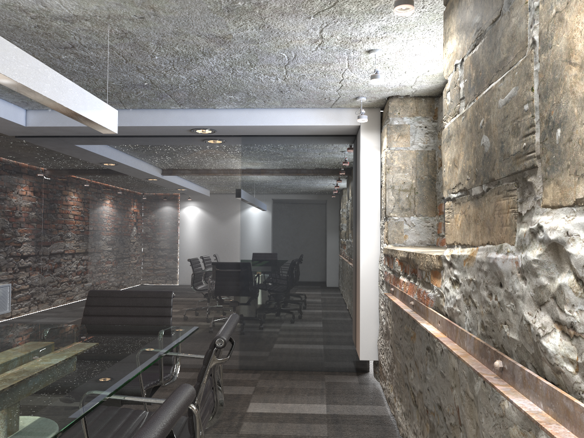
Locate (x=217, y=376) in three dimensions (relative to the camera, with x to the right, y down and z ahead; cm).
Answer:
(-29, 61, 196)

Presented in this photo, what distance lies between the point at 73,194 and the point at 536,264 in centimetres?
419

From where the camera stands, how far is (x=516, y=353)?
1.20 meters

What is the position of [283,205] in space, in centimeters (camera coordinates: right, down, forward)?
(-7, -12, 434)

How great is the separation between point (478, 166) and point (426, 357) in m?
1.02

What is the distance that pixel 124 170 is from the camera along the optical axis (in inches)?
175

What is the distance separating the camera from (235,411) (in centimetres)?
328

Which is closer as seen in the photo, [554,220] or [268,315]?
[554,220]

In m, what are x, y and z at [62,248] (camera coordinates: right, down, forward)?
(-2.02, 0.26, 4.45)

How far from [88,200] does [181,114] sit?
3.98 feet

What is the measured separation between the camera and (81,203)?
4.46 meters

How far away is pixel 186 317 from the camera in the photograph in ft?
14.4

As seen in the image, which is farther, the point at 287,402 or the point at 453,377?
the point at 287,402

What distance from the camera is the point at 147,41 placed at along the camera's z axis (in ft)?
8.66

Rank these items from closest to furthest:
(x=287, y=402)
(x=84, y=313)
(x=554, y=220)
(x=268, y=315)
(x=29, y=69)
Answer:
(x=554, y=220)
(x=29, y=69)
(x=84, y=313)
(x=287, y=402)
(x=268, y=315)

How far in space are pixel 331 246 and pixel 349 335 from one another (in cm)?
77

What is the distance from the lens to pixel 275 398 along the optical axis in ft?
11.7

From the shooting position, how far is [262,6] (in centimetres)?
223

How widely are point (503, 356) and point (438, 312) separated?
78 cm

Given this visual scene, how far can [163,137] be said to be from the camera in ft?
14.6

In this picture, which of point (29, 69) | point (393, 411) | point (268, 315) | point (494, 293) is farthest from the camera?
point (268, 315)

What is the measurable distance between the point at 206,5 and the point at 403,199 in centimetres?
197
